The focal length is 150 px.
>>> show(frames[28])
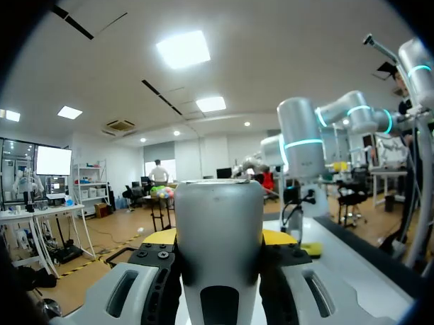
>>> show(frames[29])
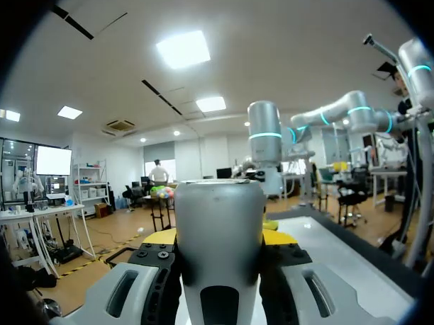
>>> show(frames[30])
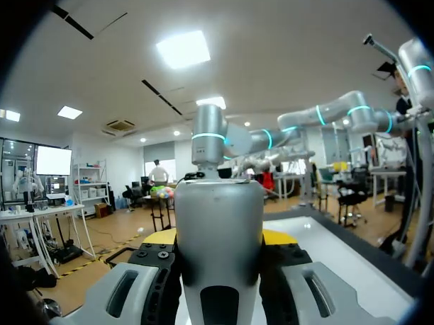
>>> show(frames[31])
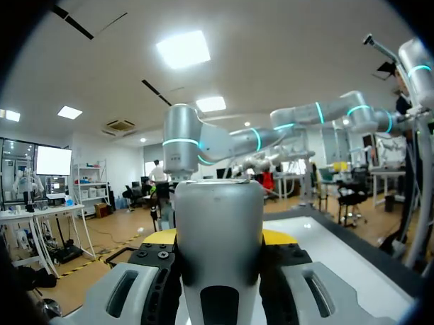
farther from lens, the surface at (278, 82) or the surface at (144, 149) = the surface at (144, 149)
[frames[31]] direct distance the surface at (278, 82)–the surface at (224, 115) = 1.8 m
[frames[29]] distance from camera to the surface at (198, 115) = 3.9 m
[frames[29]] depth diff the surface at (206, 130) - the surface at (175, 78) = 2.7 m
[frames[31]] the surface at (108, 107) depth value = 2.5 m
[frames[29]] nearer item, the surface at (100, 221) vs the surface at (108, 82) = the surface at (108, 82)
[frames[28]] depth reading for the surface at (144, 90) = 2.3 m
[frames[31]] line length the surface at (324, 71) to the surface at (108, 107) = 4.3 m
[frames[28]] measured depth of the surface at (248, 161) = 1.7 m
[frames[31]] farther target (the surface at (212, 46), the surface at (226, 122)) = the surface at (226, 122)
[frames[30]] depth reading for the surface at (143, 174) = 5.5 m
